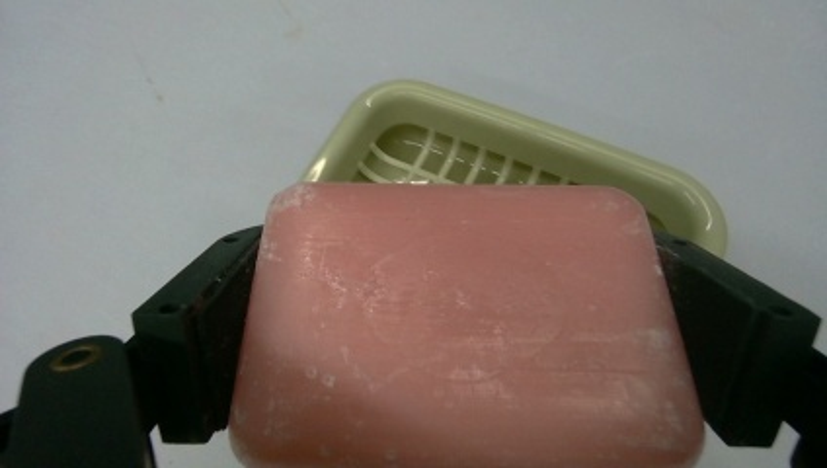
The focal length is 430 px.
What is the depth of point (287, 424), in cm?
6.1
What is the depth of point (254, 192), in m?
0.17
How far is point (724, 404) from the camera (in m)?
0.07
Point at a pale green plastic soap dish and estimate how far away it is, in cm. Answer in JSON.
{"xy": [418, 133], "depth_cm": 15.6}
